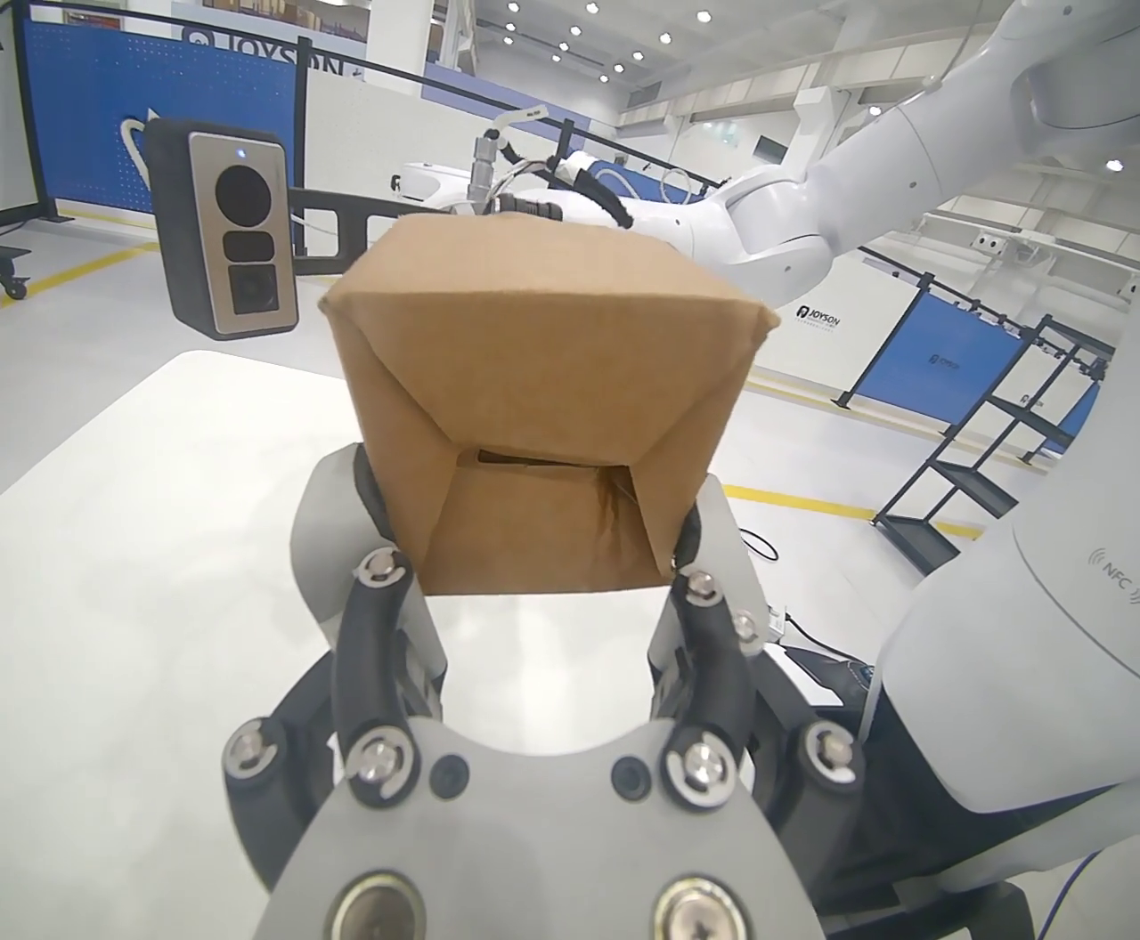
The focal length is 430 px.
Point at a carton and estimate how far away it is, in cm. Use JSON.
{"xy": [544, 355], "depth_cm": 7.6}
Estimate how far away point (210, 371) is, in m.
0.496
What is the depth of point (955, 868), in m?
0.474
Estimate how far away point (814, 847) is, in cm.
5.8
